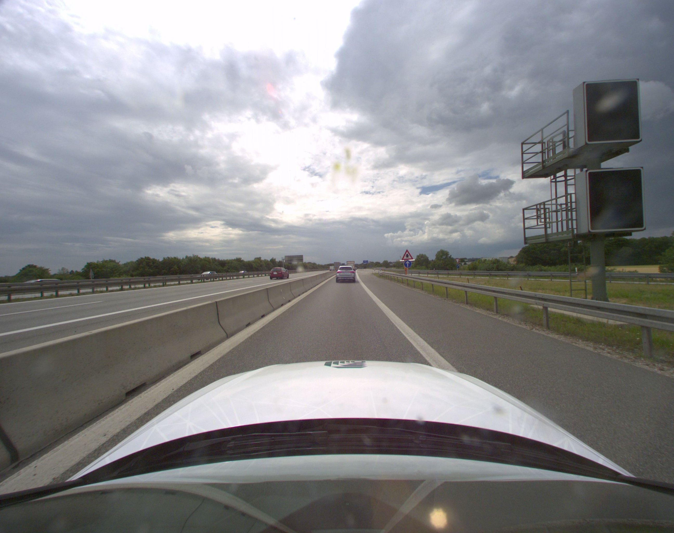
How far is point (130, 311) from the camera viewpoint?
936 centimetres

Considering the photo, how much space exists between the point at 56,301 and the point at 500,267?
48.5 meters

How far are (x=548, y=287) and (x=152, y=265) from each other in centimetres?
9520

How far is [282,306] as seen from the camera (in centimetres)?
990

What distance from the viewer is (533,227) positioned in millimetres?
8704

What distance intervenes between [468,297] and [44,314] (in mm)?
16463

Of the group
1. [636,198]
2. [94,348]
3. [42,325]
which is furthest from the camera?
[42,325]

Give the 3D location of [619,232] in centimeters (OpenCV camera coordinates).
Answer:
(769, -88, 698)

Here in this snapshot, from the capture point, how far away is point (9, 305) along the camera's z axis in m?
11.2

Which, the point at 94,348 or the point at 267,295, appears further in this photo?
the point at 267,295

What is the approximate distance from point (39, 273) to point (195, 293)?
108 m

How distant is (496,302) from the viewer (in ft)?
32.5

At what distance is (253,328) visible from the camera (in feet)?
20.6

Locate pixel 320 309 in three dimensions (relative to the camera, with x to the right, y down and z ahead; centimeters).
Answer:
(-75, 156, 904)

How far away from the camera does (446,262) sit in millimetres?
57299

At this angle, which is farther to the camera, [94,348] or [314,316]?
[314,316]

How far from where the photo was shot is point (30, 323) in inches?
289

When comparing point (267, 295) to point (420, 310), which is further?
point (267, 295)

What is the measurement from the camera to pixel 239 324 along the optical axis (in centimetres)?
621

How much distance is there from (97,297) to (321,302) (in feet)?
44.5

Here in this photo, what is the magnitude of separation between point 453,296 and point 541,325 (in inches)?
226

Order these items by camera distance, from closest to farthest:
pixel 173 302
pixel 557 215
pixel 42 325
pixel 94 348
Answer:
pixel 94 348
pixel 42 325
pixel 557 215
pixel 173 302

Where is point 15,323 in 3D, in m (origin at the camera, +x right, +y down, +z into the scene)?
(-9.49, 1.69, 7.34)
